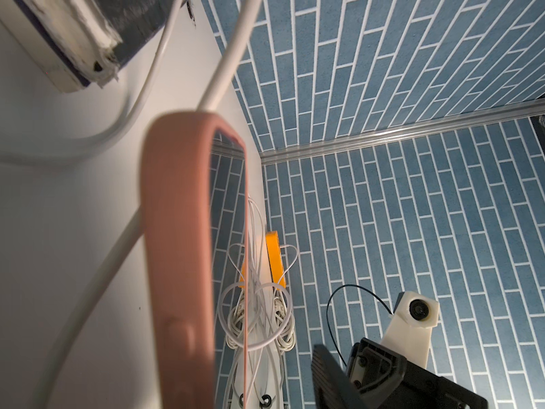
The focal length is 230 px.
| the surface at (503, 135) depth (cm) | 70.8 |
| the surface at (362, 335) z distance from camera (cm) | 63.6 |
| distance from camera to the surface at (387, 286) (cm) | 65.7 |
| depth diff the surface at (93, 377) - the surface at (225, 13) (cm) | -27.5 |
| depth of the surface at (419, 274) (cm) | 65.2 |
